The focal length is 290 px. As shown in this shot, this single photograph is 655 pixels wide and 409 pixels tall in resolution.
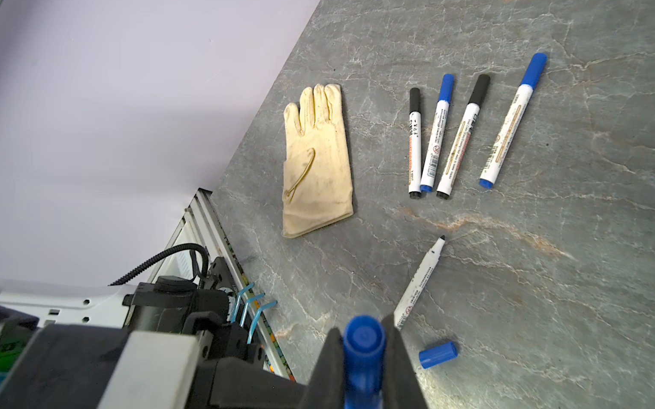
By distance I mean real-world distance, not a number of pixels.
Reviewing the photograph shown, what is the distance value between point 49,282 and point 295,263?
0.576 meters

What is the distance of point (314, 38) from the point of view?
22.29 inches

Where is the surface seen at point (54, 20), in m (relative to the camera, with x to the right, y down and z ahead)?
(-0.411, -0.264, 0.471)

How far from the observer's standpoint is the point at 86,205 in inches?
24.88

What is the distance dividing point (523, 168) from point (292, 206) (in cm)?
32.0

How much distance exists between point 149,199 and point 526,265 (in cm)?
71.6

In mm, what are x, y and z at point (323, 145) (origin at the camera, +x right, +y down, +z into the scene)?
(-4, -88, 451)

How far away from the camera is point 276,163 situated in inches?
21.22

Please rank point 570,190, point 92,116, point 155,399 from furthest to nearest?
point 92,116
point 570,190
point 155,399

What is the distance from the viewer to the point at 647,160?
0.195 m

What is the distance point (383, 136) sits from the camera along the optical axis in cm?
38.2

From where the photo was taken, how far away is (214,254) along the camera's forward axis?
23.59 inches

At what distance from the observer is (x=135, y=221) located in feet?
2.279

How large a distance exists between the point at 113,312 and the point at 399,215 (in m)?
0.355

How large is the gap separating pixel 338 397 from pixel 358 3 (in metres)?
0.575

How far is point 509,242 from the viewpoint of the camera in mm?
251

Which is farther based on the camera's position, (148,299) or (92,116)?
(92,116)

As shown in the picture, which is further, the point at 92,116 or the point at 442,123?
the point at 92,116

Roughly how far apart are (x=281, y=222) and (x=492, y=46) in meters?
0.376

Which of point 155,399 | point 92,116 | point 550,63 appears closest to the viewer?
point 155,399

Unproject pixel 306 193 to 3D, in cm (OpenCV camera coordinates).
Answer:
(-3.0, -1.8, 45.3)

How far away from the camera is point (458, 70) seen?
326 millimetres

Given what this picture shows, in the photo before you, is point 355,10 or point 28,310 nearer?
point 28,310
